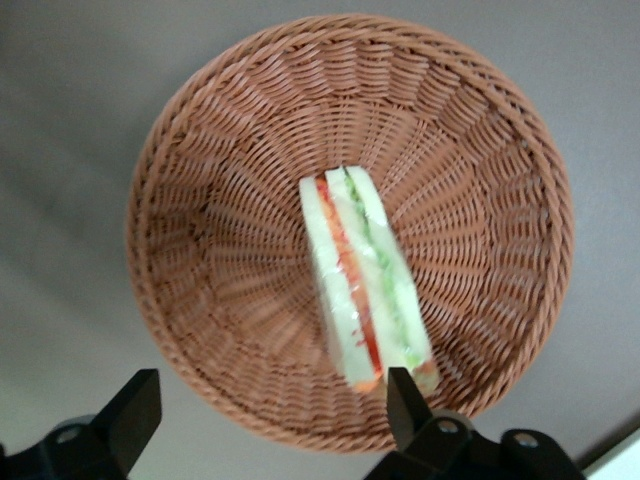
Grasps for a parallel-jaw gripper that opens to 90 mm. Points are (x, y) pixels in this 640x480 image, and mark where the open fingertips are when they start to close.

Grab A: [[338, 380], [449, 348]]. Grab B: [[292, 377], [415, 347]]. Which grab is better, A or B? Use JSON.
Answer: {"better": "A", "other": "finger_hits_object"}

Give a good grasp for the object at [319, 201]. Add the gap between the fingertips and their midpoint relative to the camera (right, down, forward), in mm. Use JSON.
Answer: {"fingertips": [[311, 346], [438, 314]], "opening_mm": 72, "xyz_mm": [28, 47, 214]}

